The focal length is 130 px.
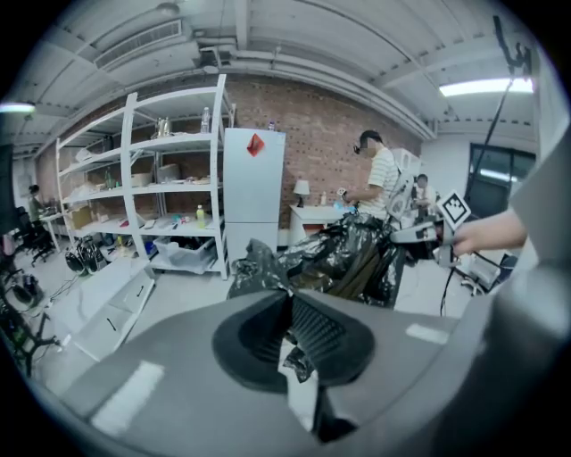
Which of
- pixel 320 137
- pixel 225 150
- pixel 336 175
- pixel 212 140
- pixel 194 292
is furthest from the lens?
pixel 336 175

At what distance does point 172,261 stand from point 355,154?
2.937 meters

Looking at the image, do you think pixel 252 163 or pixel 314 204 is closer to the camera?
pixel 252 163

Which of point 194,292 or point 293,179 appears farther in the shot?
point 293,179

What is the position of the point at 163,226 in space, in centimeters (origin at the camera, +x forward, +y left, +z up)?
(112.3, 128.2, -2.3)

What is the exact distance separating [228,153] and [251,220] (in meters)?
0.642

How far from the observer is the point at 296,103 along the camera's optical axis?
1.488 meters

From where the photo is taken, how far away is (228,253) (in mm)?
1348

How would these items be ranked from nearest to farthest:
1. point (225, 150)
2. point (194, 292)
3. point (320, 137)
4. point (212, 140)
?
point (212, 140) < point (225, 150) < point (194, 292) < point (320, 137)

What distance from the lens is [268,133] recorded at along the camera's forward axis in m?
1.033

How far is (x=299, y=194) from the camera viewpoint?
1.781 m

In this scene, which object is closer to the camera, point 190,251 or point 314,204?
point 190,251

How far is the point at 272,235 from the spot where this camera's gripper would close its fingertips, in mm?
1291

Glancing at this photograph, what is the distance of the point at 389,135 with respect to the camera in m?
1.933

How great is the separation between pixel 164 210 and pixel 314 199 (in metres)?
2.204

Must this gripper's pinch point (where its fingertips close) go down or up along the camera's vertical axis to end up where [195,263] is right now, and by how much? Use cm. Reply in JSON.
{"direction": "down", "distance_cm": 34.3}

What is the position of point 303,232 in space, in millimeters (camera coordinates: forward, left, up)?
(1443, -188, -90)

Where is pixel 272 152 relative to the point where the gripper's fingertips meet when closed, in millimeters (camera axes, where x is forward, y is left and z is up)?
(992, 130, 688)

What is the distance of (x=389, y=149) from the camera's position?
6.667 feet

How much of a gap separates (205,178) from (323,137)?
1679 mm

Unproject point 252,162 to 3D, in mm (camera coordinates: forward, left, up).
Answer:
(1093, 298, 541)

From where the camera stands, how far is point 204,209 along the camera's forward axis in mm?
1650

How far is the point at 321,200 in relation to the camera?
80.20 inches

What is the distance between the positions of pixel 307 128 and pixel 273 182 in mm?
1128

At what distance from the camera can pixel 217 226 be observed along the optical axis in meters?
1.172

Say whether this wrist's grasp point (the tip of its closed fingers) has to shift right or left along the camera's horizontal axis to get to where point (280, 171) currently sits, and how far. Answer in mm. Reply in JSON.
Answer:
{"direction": "left", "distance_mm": 61}

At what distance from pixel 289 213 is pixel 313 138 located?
1.156 metres
